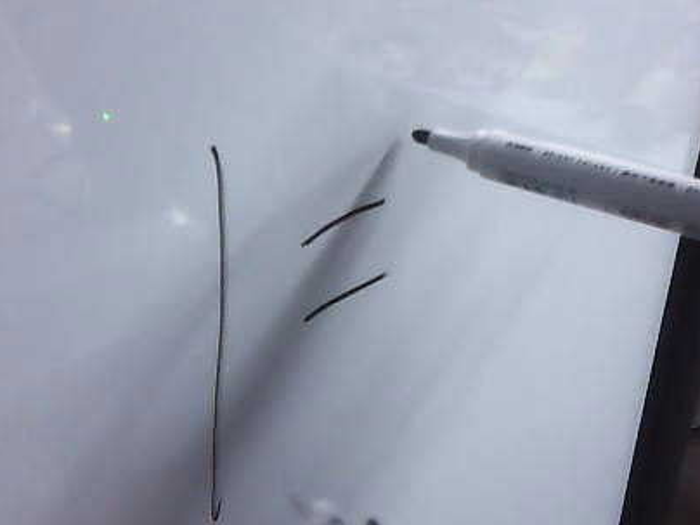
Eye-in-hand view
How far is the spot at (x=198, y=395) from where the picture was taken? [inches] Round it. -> The spot at (x=198, y=395) sits about 9 inches away.
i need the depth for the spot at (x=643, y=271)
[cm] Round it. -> The spot at (x=643, y=271) sits about 40 centimetres away.
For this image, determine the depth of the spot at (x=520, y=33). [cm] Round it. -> Close to 26 centimetres.
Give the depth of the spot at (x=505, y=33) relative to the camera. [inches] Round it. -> Roughly 10 inches.
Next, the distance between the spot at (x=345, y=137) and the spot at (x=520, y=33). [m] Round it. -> About 0.08 metres apart.
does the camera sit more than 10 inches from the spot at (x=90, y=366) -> No.
